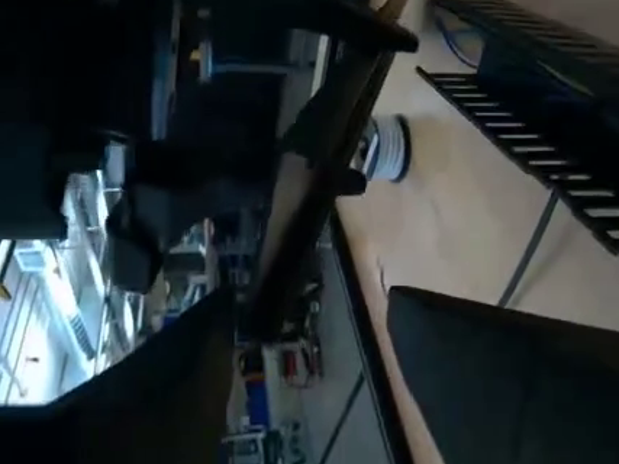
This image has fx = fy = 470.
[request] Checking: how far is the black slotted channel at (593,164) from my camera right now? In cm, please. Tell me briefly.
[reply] Somewhere near 22.6 cm.
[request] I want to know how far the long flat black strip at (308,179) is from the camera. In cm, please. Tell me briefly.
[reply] Approximately 12.1 cm.
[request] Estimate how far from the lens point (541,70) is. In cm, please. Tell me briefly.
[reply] 25.0 cm.
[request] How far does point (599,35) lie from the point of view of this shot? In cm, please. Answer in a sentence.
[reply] Its depth is about 23.3 cm.
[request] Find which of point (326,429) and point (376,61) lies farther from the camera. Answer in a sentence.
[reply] Point (326,429) is the more distant one.
